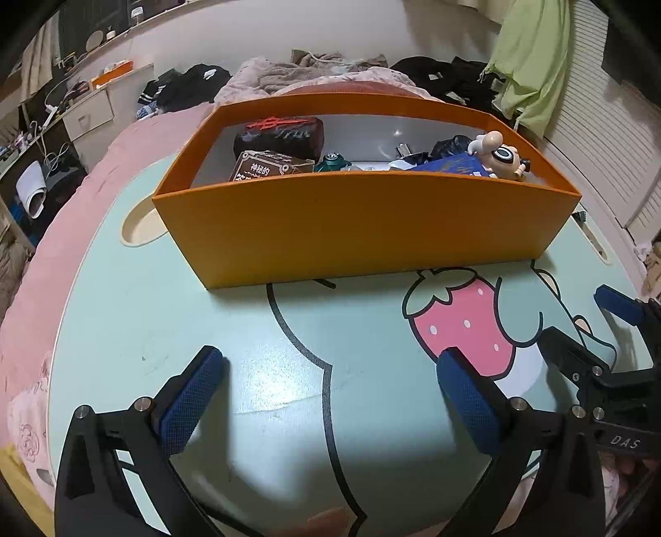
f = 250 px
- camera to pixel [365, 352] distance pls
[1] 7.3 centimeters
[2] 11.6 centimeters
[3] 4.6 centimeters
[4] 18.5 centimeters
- 2
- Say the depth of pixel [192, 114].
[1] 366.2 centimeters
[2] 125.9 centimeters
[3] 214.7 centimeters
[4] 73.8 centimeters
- 4
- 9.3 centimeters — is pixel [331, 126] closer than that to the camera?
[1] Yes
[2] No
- 2
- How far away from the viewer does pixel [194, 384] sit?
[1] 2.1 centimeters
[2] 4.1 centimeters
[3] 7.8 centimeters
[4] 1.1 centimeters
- 3
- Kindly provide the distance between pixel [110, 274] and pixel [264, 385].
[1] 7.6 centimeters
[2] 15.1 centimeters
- 2
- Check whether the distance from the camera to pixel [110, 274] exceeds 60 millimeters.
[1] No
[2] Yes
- 2
